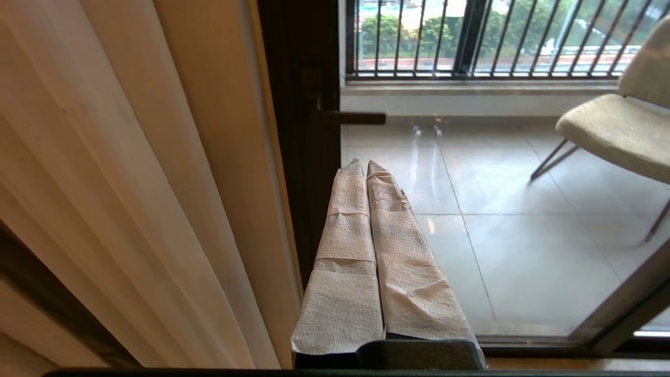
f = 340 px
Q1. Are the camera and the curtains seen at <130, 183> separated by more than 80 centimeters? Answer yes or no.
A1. no

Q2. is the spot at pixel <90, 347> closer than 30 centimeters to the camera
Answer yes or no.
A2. no

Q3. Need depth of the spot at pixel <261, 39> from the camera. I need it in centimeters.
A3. 45.6 centimeters

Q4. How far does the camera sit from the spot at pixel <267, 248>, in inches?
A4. 24.8 inches

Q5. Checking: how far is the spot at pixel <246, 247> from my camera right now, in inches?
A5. 24.7 inches

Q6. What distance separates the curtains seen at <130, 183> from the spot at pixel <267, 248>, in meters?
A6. 0.286 meters

